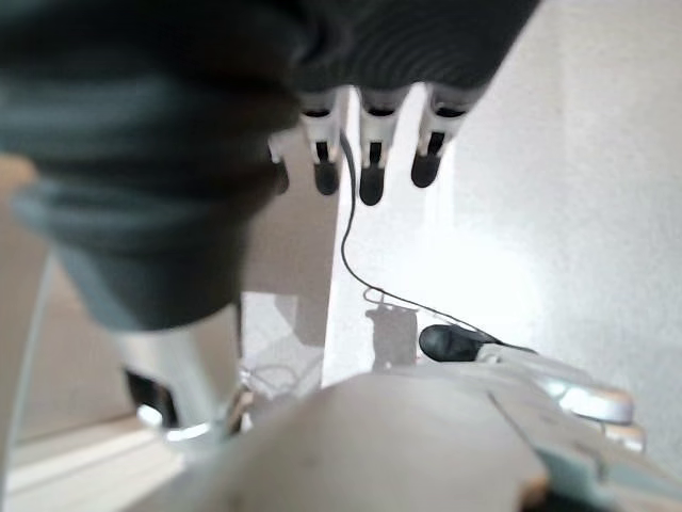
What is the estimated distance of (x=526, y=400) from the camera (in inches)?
6.60

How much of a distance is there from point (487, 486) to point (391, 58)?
0.09 metres

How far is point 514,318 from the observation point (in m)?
0.57

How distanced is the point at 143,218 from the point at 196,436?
5.9 cm

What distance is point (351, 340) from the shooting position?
0.65 metres

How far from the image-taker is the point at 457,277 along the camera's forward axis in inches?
23.94

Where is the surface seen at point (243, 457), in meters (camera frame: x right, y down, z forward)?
(-0.019, 0.042, 0.078)

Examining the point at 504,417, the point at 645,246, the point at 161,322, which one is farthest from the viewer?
the point at 645,246

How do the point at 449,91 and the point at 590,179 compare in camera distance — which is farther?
the point at 590,179

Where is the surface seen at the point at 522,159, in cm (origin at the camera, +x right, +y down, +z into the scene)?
(35.2, -20.1, 60.2)

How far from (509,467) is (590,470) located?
24 millimetres

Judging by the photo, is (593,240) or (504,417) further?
(593,240)

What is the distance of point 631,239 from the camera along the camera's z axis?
0.54 metres

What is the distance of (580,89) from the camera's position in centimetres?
58.7

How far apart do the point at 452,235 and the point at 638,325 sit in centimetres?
31.2

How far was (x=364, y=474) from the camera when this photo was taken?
7.6 centimetres

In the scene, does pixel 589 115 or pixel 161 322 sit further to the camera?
pixel 589 115

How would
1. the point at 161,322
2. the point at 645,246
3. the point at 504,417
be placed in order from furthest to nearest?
1. the point at 645,246
2. the point at 504,417
3. the point at 161,322

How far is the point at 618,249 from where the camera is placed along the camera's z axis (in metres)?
0.54

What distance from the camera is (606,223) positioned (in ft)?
1.81

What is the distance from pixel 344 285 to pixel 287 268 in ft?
0.44

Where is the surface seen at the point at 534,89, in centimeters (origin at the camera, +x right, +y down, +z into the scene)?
(37.9, -33.1, 61.0)

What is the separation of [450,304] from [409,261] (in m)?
0.11
